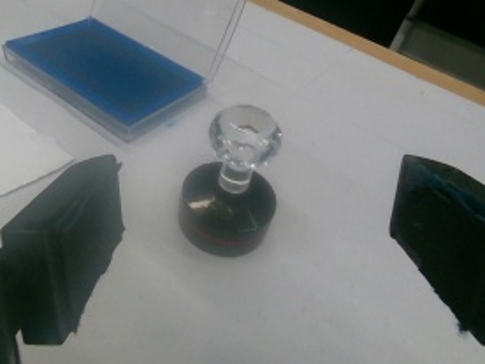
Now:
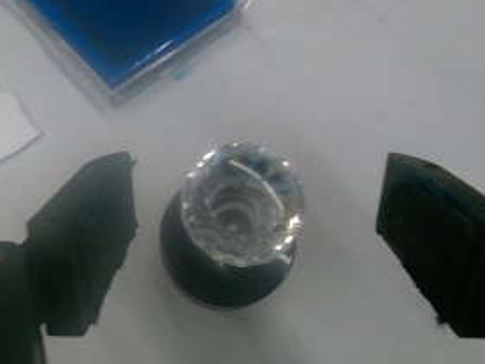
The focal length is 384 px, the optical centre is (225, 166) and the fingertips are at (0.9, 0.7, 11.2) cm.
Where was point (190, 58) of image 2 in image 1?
[176, 115]
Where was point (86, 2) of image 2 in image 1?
[102, 80]
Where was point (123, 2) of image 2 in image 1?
[128, 80]
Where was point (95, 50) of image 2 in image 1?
[113, 104]
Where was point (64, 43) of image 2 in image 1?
[88, 102]
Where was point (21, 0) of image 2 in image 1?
[54, 82]
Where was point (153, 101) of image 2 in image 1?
[154, 139]
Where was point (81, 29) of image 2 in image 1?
[101, 94]
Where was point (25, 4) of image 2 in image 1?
[57, 84]
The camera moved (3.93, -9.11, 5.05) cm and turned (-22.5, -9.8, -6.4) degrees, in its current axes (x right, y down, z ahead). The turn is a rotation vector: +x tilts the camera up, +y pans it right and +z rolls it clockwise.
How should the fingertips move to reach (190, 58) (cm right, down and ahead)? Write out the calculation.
In image 1: (176, 115)
Lens distortion: small
Without the rotation = (176, 115) rotated by (22.5, 9.8, 6.4) degrees = (257, -58)
Disparity in y = -58 − 58 = -116 px
Pixels from centre = -58 − 166 = -224 px
Depth = (focal length × move down − pixels from centre × move ahead) / disparity = (384 × (-9.11) − (-224) × 5.05) / (-116) = (-3498.24 − (-1131.2)) / (-116) = -2367.04 / (-116) = 20.4 cm
Right of the camera = (x − centre x) × depth / focal length = (190 − 225) × 20.4 / 384 = -1.9 cm
Down from the camera = (y − centre y) × depth / focal length = (58 − 166) × 20.4 / 384 = -5.7 cm
Offset = (right, down, depth) − fingertips = (-1.9, -5.7, 20.4) − (0.9, 0.7, 11.2) = (-2.8, -6.4, 9.2) cm
Between the fingers? no
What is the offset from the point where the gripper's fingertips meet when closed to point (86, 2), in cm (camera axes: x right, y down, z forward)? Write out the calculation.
In image 1: (102, 80)
Lens distortion: small
Without the rotation = (102, 80) rotated by (22.5, 9.8, 6.4) degrees = (176, -109)
Disparity in y = -109 − 2 = -111 px
Pixels from centre = -109 − 166 = -275 px
Depth = (focal length × move down − pixels from centre × move ahead) / disparity = (384 × (-9.11) − (-275) × 5.05) / (-111) = (-3498.24 − (-1388.75)) / (-111) = -2109.49 / (-111) = 19.0 cm
Right of the camera = (x − centre x) × depth / focal length = (86 − 225) × 19.0 / 384 = -6.9 cm
Down from the camera = (y − centre y) × depth / focal length = (2 − 166) × 19.0 / 384 = -8.1 cm
Offset = (right, down, depth) − fingertips = (-6.9, -8.1, 19.0) − (0.9, 0.7, 11.2) = (-7.8, -8.8, 7.8) cm
Between the fingers? no
